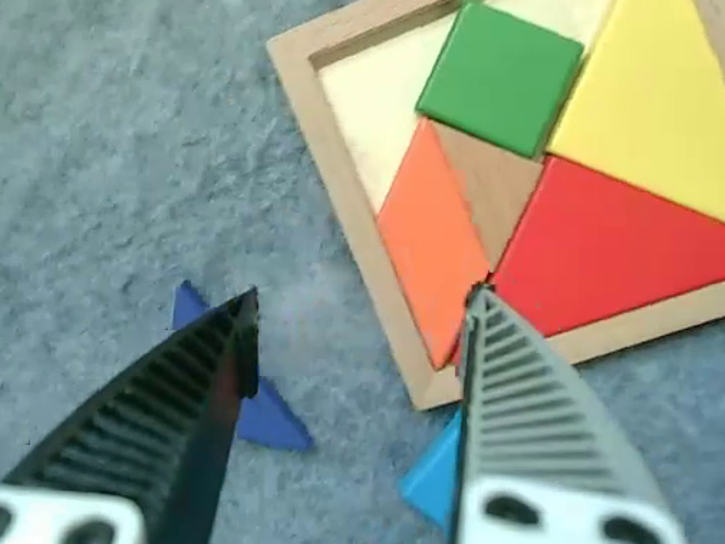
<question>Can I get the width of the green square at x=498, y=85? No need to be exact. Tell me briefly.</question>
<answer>Looks like 4 centimeters.</answer>
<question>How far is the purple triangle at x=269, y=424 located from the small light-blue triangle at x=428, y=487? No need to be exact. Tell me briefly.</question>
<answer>Approximately 5 centimeters.</answer>
